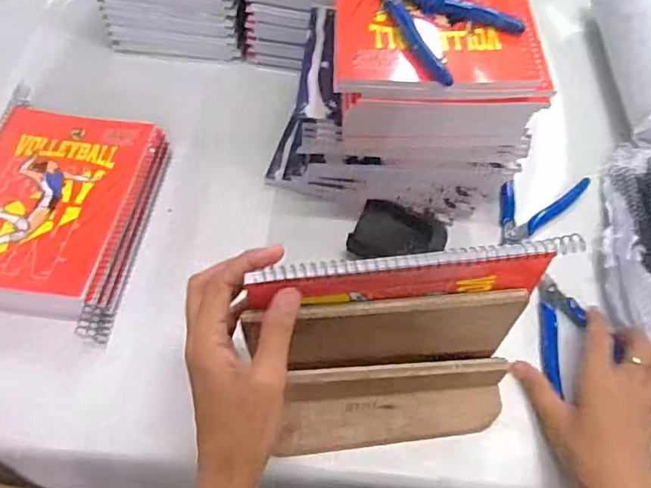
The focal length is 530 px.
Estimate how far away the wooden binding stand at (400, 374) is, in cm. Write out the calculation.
Endpoints: (274, 455), (527, 295)
Real size ≈ 22.1 cm
Size in the image = √((527 - 274)² + (455 - 295)²) = 299 px
Distance from the camera = focal length · real size / size in the image = 530 · 22.1 / 299 = 39.2 cm
